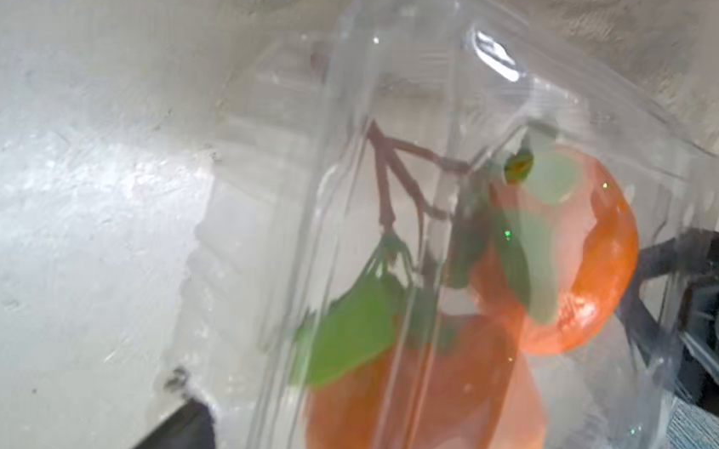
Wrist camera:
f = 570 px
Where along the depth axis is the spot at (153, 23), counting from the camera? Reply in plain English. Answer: I'd estimate 17.1 cm.
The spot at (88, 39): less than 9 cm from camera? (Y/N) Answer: N
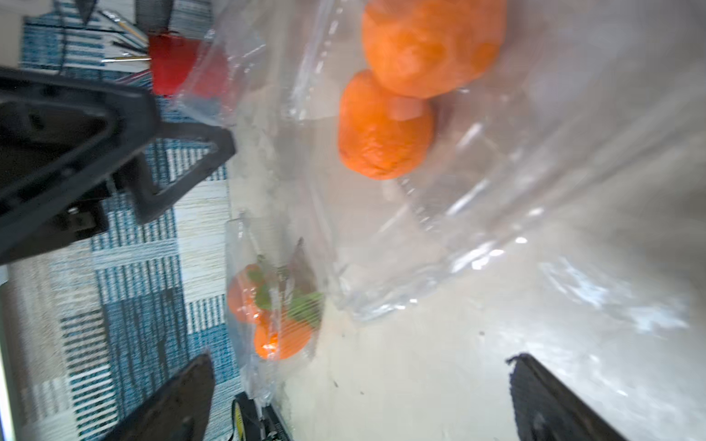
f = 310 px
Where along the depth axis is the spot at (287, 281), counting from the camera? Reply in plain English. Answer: I'd estimate 35.0 cm.
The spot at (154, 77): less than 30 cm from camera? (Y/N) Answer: N
